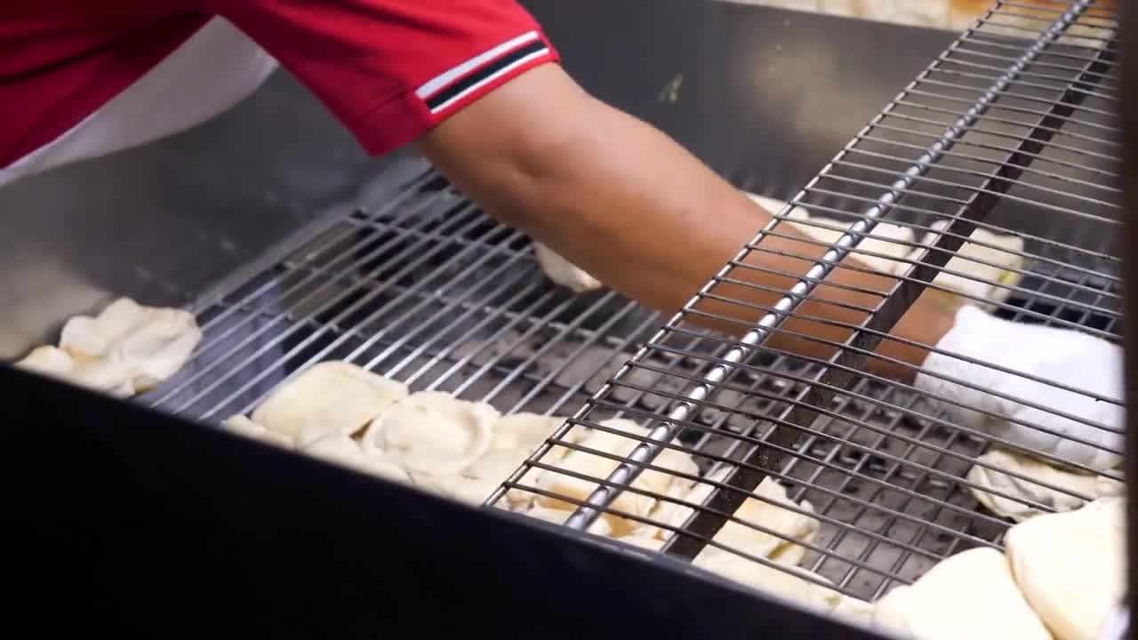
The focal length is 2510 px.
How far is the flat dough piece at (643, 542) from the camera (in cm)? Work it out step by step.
Opposite edges: (617, 537), (660, 550)
True size ≈ 3.8 cm
Size in pixels = √((660 - 617)² + (550 - 537)²) = 45 px
Distance from the camera = focal length × true size / size in pixels = 2510 × 3.8 / 45 = 212.0 cm
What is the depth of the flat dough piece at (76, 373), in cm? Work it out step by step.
Opposite edges: (20, 360), (135, 393)
True size ≈ 11.9 cm
Size in pixels = √((135 - 20)² + (393 - 360)²) = 120 px
Distance from the camera = focal length × true size / size in pixels = 2510 × 11.9 / 120 = 248.9 cm
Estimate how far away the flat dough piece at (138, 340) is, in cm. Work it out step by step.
Opposite edges: (57, 344), (198, 344)
True size ≈ 14.2 cm
Size in pixels = 198 - 57 = 141 px
Distance from the camera = focal length × true size / size in pixels = 2510 × 14.2 / 141 = 252.8 cm
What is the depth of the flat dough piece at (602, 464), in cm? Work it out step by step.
Opposite edges: (553, 513), (649, 428)
True size ≈ 11.2 cm
Size in pixels = √((649 - 553)² + (513 - 428)²) = 128 px
Distance from the camera = focal length × true size / size in pixels = 2510 × 11.2 / 128 = 219.6 cm
